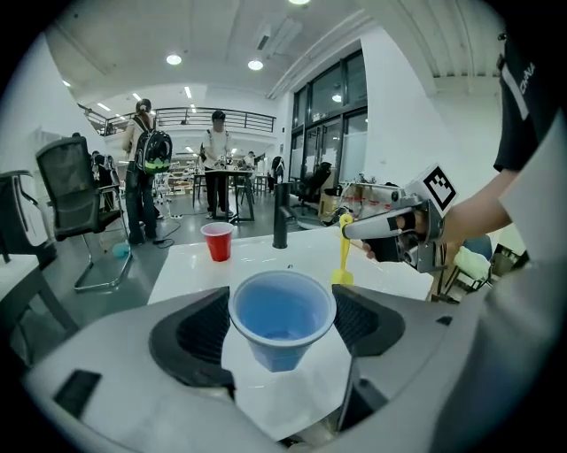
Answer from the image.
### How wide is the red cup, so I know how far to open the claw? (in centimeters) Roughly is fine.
My estimate is 6 cm.

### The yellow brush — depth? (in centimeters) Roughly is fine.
The depth is 19 cm.

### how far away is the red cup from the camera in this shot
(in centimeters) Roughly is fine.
The depth is 28 cm.

